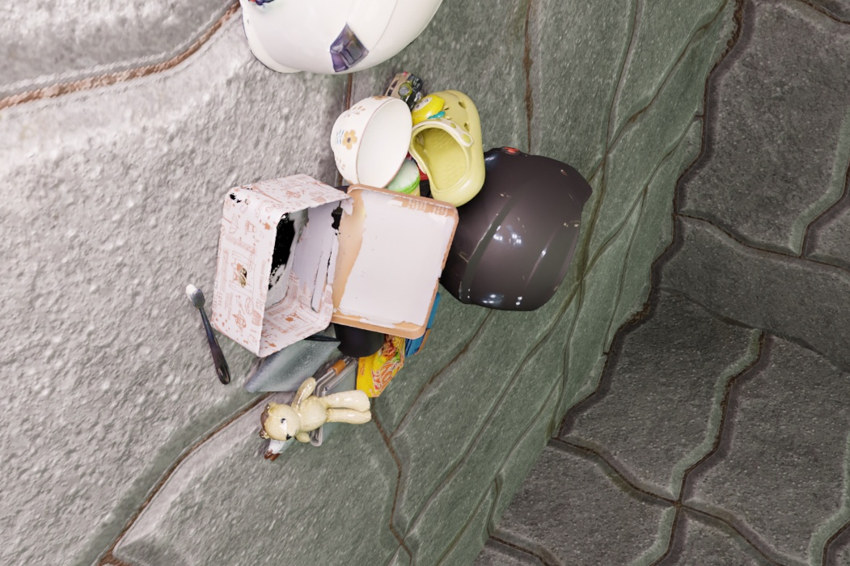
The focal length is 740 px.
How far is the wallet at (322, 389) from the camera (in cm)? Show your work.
Edges: (348, 356), (310, 444)
True size: about 14.3 cm
Size in pixels = sqrt((348 - 310)^2 + (444 - 356)^2) = 96 px
Distance from the camera = focal length * true size / size in pixels = 740 * 14.3 / 96 = 110.2 cm
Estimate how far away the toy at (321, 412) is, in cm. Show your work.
Edges: (260, 435), (368, 397)
True size: about 15.6 cm
Size in pixels = sqrt((368 - 260)^2 + (435 - 397)^2) = 114 px
Distance from the camera = focal length * true size / size in pixels = 740 * 15.6 / 114 = 101.3 cm
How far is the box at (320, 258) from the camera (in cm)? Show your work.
Edges: (216, 263), (445, 261)
True size: about 26.1 cm
Size in pixels = sqrt((445 - 216)^2 + (263 - 261)^2) = 229 px
Distance from the camera = focal length * true size / size in pixels = 740 * 26.1 / 229 = 84.3 cm
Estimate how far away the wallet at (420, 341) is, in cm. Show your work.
Edges: (440, 301), (404, 356)
True size: about 11.1 cm
Size in pixels = sqrt((440 - 404)^2 + (356 - 301)^2) = 66 px
Distance from the camera = focal length * true size / size in pixels = 740 * 11.1 / 66 = 124.5 cm
